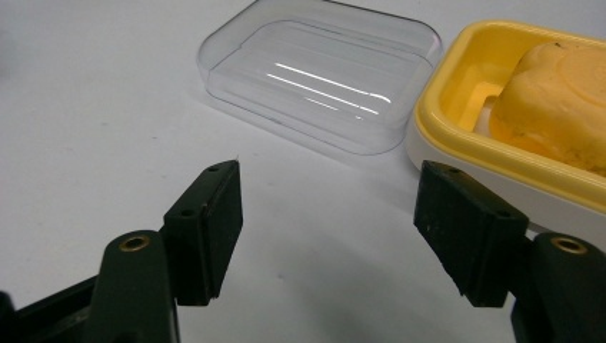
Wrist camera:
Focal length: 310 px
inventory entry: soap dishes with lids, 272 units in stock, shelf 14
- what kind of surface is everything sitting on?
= they're on a plain, pale grey or white flat surface.
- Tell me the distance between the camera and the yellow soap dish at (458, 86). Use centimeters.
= 15.3
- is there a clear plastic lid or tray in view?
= yes, there is
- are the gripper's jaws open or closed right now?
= open
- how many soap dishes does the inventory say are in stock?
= the inventory lists 272 units in stock.
